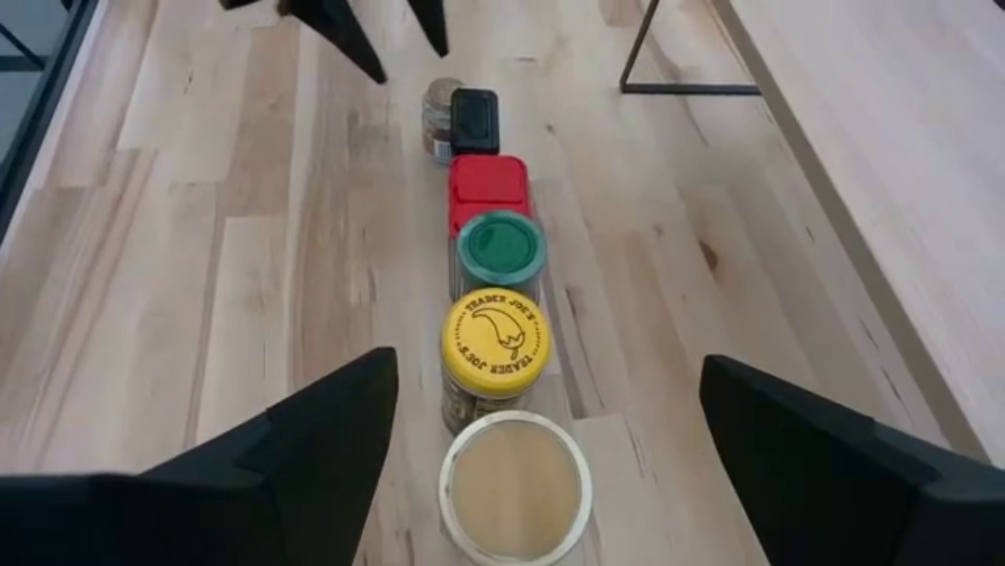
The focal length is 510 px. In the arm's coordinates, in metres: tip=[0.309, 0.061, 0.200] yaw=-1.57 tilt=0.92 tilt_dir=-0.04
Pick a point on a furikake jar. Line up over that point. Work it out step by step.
Furikake jar: at (517, 491)
Spot straight below the gripper: (517, 475)
Gap right in the picture ≈ -0.001 m
Gap up in the picture ≈ -0.005 m
Picture right, in the arm's axes = (cos(yaw), sin(yaw)) = (cos(-1.57), sin(-1.57)) = (0.001, -1.000)
Picture up, in the arm's axes = (-sin(yaw), cos(yaw)) = (1.000, 0.001)
Move = gap right × picture right + gap up × picture up = -0.001 × (0.001, -1.000) + (-0.005) × (1.000, 0.001) = (-0.005, 0.001) m
New position = tip + move = (0.309, 0.061) + (-0.005, 0.001) = (0.304, 0.062) m
Distance to move = √((-0.005)² + 0.001²) = 0.005 m
Lined up before moving (within 0.02 m)? 0.005 < 0.02, so yes
